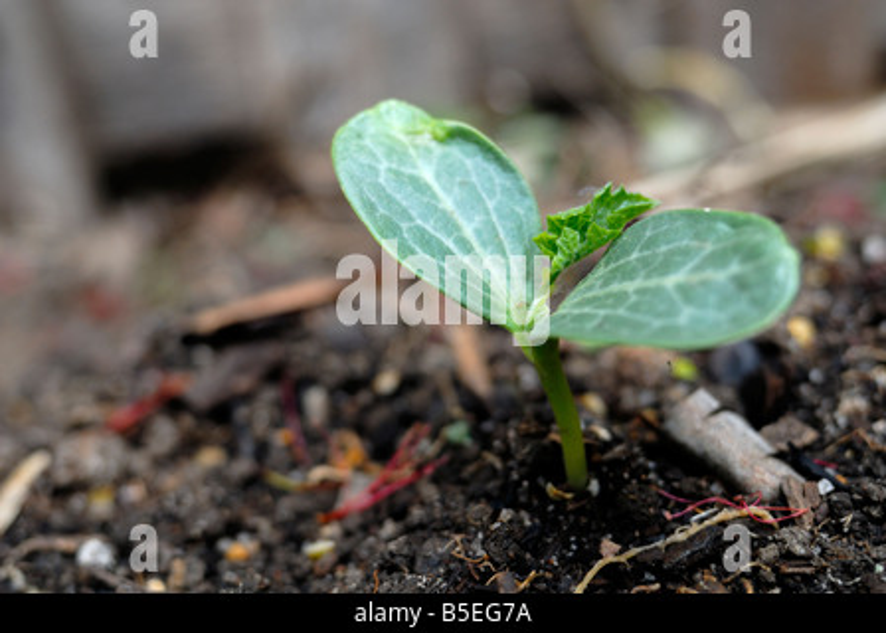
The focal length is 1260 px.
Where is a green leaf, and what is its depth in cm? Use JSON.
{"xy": [683, 283], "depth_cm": 14.9}
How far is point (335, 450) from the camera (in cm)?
21.4
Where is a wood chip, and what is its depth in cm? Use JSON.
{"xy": [265, 305], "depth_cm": 23.8}
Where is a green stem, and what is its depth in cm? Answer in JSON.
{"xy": [562, 410], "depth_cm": 16.9}
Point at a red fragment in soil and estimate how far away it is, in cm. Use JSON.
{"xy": [736, 505], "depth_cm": 17.5}
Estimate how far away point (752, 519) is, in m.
0.173
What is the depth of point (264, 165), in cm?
32.1
